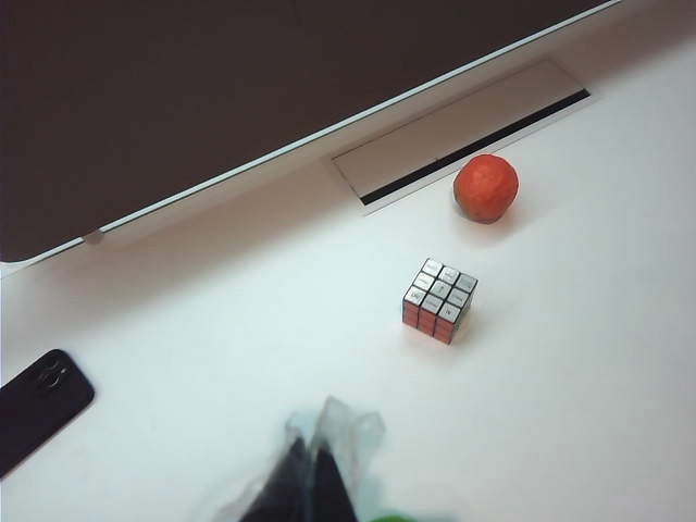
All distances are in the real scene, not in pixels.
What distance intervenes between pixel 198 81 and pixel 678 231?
0.563 metres

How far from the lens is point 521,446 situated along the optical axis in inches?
18.52

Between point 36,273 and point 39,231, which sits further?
point 36,273

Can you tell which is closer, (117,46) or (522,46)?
(117,46)

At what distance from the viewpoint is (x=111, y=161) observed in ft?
1.765

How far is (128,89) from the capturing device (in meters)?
0.484

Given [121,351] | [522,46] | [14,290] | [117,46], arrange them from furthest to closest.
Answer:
1. [522,46]
2. [14,290]
3. [121,351]
4. [117,46]

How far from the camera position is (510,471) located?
46.0 centimetres

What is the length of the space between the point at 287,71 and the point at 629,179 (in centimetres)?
43.8

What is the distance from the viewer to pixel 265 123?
1.990 ft

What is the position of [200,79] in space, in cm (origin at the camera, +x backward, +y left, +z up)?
(-51.6, 16.3, 19.0)

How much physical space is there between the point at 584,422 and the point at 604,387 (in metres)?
0.043

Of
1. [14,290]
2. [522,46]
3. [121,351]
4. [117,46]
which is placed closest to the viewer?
[117,46]

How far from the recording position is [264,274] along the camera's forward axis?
0.584 metres

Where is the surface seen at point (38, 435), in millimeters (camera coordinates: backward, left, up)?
(-493, 317, -173)

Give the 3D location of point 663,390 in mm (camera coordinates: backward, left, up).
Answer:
(-488, -301, -127)

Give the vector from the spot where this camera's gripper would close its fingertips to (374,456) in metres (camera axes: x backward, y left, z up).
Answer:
(-0.380, -0.026, -0.148)

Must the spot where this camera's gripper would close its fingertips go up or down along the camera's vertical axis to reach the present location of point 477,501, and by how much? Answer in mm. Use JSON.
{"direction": "down", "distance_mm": 179}

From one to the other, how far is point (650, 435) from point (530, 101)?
45.4 cm

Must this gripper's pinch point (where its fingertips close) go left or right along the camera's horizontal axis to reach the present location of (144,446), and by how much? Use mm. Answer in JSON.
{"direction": "left", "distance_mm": 202}

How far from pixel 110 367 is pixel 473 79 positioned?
611mm

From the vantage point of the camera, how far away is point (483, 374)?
0.508m

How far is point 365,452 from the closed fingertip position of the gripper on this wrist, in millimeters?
409

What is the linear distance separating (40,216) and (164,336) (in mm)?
189

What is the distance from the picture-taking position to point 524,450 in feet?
1.537

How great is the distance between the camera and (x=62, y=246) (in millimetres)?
619

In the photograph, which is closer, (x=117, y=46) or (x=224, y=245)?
(x=117, y=46)
